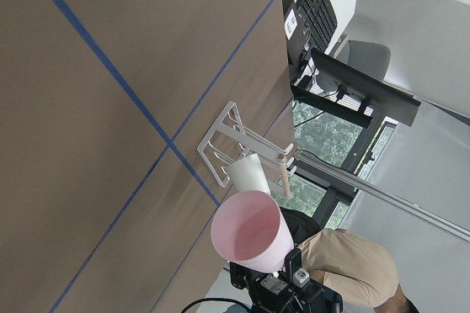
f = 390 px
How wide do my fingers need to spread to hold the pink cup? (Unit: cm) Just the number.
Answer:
9.6
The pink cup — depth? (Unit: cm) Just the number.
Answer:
45.3
